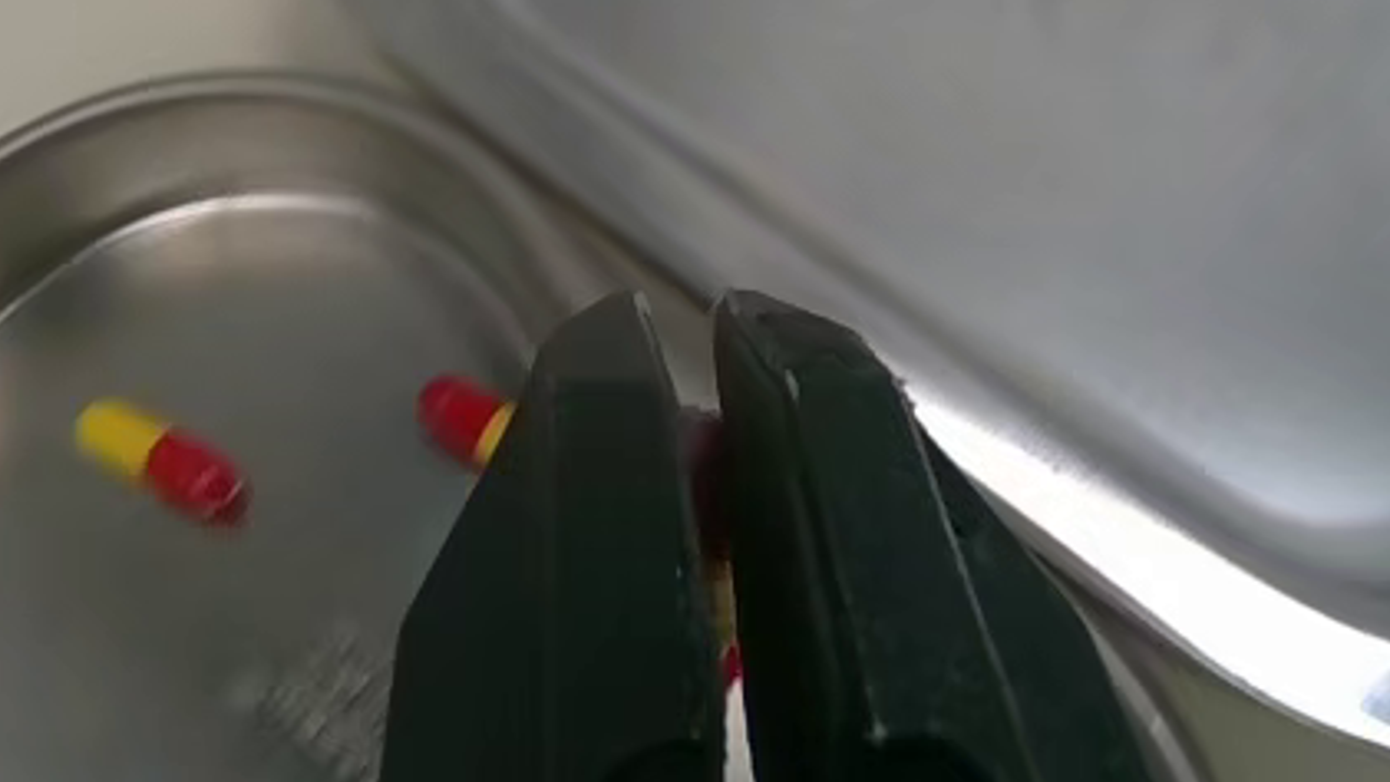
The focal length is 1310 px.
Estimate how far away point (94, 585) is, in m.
0.159
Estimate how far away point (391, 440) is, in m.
0.167
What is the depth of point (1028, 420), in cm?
14.2
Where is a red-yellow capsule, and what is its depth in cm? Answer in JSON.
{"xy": [193, 476], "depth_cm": 16.3}
